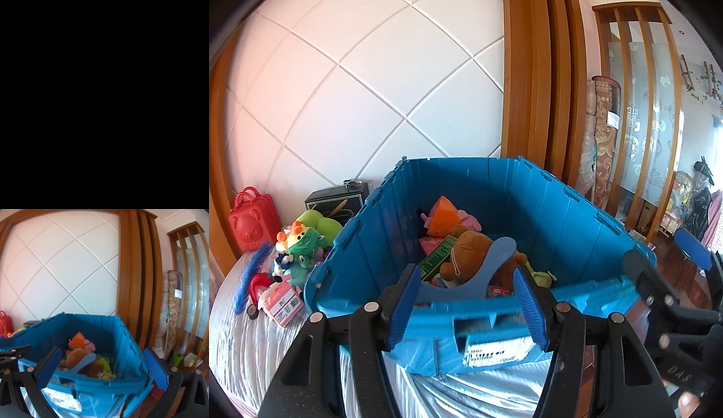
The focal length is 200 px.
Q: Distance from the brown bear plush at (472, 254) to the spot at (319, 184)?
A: The distance separating the spot at (319, 184) and the brown bear plush at (472, 254) is roughly 77.0 centimeters.
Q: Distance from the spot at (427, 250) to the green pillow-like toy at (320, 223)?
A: The distance separating the green pillow-like toy at (320, 223) and the spot at (427, 250) is roughly 41.6 centimeters.
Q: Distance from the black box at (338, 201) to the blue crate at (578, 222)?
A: The distance separating the blue crate at (578, 222) and the black box at (338, 201) is roughly 78.3 centimeters.
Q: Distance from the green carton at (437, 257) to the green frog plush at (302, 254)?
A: The distance separating the green frog plush at (302, 254) and the green carton at (437, 257) is roughly 41.0 centimeters.
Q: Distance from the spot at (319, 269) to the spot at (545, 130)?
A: The distance separating the spot at (545, 130) and the spot at (319, 269) is roughly 94.7 centimeters.
